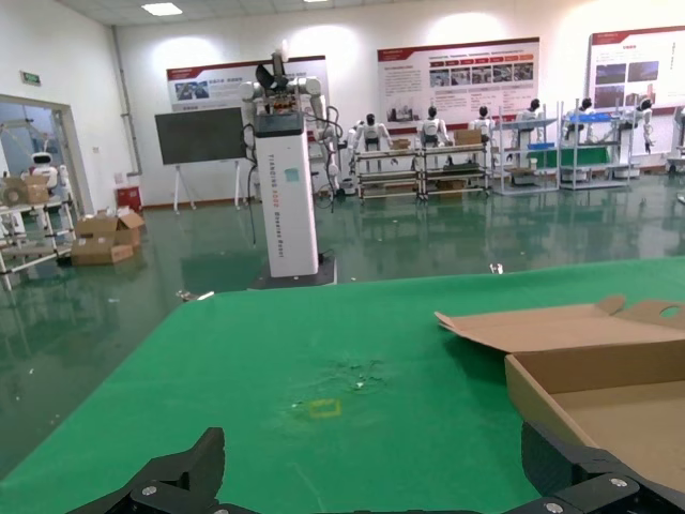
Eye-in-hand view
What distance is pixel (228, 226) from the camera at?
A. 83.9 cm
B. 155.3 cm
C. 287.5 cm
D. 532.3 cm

D

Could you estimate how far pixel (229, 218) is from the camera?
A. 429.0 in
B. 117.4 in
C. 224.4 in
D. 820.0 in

C

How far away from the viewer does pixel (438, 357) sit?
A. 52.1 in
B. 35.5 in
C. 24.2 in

C

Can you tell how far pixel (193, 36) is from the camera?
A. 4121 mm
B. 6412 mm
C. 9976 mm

B

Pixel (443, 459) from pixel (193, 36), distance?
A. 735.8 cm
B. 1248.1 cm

A

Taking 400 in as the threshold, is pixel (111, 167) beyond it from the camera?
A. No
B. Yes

A

